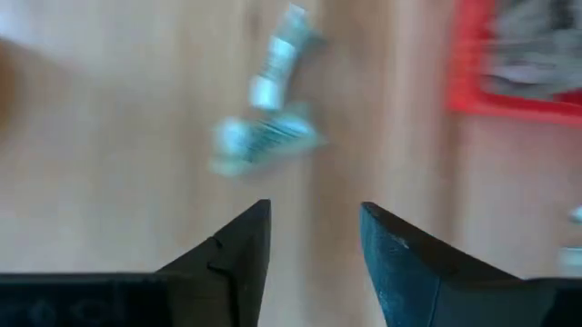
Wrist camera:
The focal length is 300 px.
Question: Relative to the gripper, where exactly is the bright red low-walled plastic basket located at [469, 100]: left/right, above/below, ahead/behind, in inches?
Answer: Right by 3.3 inches, up by 1.4 inches, forward by 2.4 inches

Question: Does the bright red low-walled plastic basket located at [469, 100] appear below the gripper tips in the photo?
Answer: No

